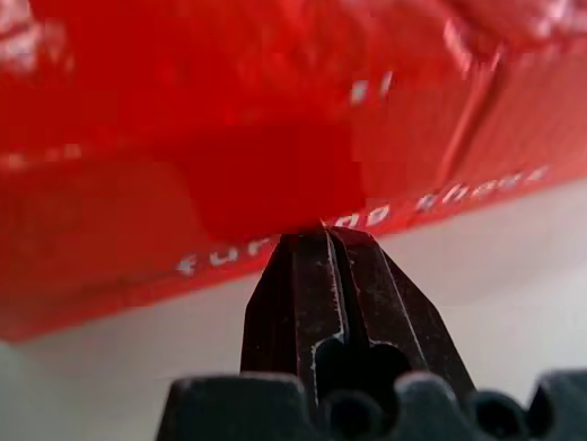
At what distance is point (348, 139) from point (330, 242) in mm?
19

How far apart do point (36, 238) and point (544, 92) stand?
10.4 centimetres

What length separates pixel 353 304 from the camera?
7.0cm

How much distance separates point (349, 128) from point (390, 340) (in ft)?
0.112

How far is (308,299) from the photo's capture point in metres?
0.068

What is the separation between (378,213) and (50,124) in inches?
3.06

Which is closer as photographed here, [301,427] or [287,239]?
[301,427]

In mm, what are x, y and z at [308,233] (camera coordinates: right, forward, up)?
(3, 84, -2)

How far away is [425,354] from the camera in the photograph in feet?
0.206

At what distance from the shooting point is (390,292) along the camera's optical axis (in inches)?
2.85

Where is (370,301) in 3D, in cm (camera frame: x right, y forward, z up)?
(1.2, 7.0, -1.3)

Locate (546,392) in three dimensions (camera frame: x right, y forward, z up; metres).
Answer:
(0.032, 0.056, -0.022)

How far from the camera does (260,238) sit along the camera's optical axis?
100 mm

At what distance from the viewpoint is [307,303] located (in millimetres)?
67

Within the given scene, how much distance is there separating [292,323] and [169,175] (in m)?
0.033

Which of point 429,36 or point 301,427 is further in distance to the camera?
point 429,36

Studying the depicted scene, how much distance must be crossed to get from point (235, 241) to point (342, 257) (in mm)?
28

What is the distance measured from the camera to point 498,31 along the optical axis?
0.077 metres

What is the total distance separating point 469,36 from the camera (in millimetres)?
76

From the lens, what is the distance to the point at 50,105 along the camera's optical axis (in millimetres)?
84
